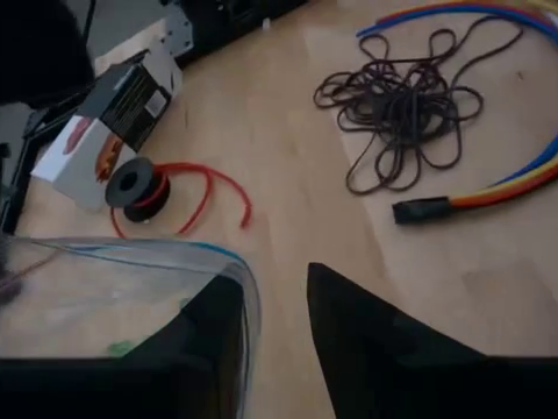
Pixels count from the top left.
Prompt: nearer the camera? point (489, 130) or point (177, 91)
A. point (177, 91)
B. point (489, 130)
Response: B

Prompt: Tell me which of point (120, 320) and point (502, 325) sits nearer to the lens.
A. point (502, 325)
B. point (120, 320)
Response: A

Prompt: i need the depth for point (163, 57)
A. 49.6 centimetres
B. 30.8 centimetres
Response: A

Prompt: Camera distance of point (340, 50)?
A. 27.9 centimetres
B. 66.0 centimetres
C. 101.5 centimetres
D. 42.9 centimetres
Response: D

Prompt: Depth reading at point (541, 331)?
A. 71.7 centimetres
B. 23.5 centimetres
C. 125.3 centimetres
D. 41.1 centimetres
Response: B

Prompt: Based on this photo, what's the distance between point (340, 50) and point (120, 320)?
A. 8.1 centimetres
B. 37.2 centimetres
C. 17.3 centimetres
Response: B

